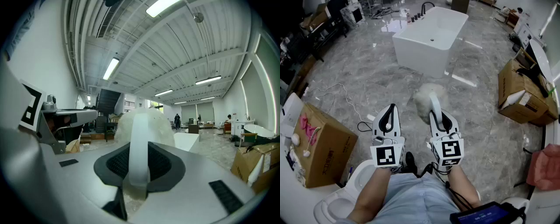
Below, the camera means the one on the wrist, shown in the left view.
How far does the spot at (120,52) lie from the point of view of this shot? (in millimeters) 1487 millimeters
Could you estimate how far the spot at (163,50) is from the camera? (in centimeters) 143.7 centimeters
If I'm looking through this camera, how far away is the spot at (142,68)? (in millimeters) 2252 millimeters
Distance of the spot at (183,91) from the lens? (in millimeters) 3604 millimeters
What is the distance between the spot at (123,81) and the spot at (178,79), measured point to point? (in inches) 107.2 inches
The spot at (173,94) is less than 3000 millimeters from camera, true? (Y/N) N
